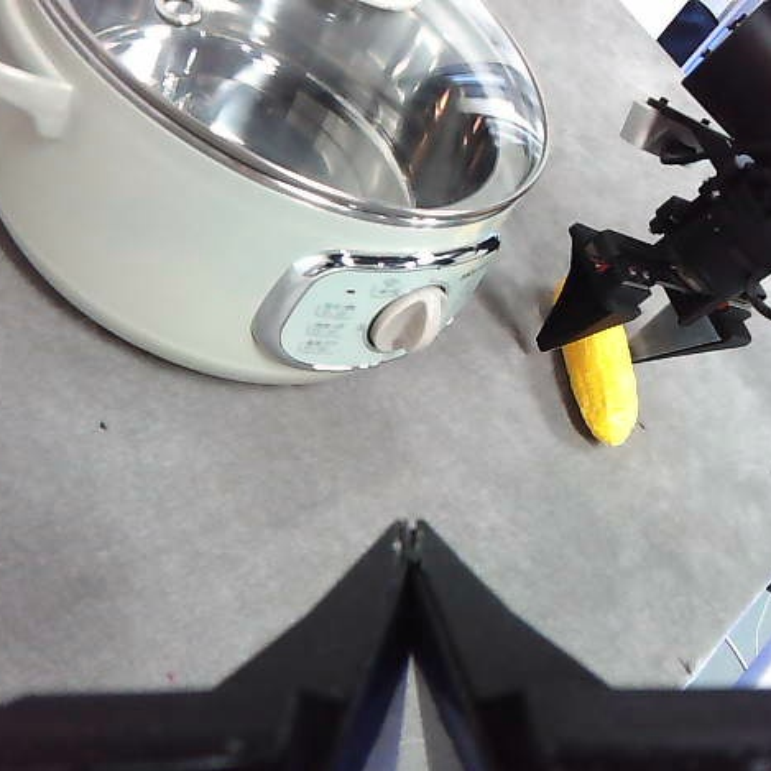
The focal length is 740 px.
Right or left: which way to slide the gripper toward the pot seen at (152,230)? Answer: Left
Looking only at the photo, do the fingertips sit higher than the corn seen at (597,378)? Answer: No
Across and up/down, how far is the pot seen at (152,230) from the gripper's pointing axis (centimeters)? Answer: Left 9.7 cm and up 3.1 cm
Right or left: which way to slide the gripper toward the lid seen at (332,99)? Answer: Left
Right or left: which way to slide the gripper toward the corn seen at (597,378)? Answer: Right
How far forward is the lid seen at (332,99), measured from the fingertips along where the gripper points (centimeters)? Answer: 36.2 cm
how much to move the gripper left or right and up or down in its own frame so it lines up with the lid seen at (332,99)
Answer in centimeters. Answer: Left 4.5 cm and up 8.1 cm
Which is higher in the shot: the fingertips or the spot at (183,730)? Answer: The fingertips
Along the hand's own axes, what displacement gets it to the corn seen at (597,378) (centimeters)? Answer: Right 11.9 cm, down 8.3 cm and forward 32.9 cm
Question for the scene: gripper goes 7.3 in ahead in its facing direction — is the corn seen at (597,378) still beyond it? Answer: Yes
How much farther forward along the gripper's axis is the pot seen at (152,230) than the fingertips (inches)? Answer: 6.7 in
